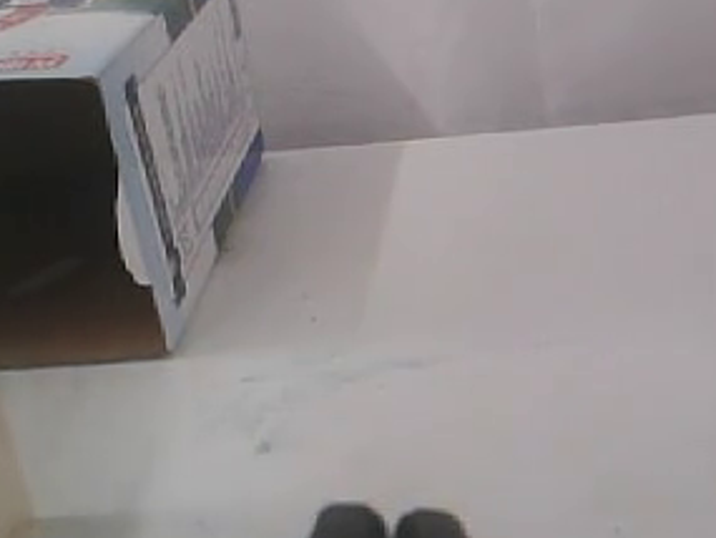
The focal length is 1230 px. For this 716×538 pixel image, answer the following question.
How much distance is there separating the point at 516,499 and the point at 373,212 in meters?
0.220

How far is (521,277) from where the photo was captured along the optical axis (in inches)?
20.06

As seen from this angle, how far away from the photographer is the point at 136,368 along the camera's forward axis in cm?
50.2

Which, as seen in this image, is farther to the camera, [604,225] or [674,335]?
[604,225]

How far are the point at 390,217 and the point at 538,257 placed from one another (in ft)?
0.281

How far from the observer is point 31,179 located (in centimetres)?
46.7

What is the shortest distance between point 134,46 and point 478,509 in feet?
0.669

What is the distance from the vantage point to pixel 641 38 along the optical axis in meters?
0.658

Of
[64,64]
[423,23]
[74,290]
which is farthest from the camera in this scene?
[423,23]

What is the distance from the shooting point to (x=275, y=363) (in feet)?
1.605

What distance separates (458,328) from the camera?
48.6 centimetres

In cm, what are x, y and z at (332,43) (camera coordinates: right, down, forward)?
(-1.4, -12.4, 68.1)

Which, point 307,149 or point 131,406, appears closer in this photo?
point 131,406

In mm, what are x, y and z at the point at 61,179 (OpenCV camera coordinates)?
(-107, -32, 452)

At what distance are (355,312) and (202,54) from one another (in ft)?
0.419

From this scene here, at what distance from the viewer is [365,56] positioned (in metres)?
0.683

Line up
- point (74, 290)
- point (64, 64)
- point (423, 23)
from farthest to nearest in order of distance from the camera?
point (423, 23), point (74, 290), point (64, 64)

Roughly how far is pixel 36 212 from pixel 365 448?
0.526ft

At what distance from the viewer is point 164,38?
47.9cm

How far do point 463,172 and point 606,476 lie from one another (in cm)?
24.0

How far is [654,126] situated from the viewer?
0.609 m

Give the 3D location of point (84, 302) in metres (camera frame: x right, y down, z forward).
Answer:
(-0.113, 0.014, 0.517)
